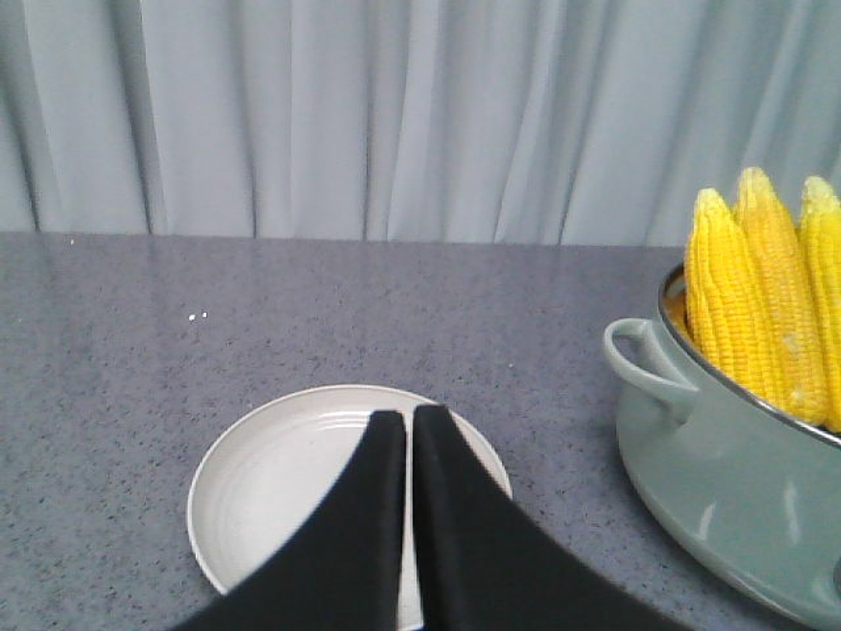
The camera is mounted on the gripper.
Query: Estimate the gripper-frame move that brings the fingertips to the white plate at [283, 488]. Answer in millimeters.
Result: Go 76 mm to the left, 205 mm down and 248 mm forward.
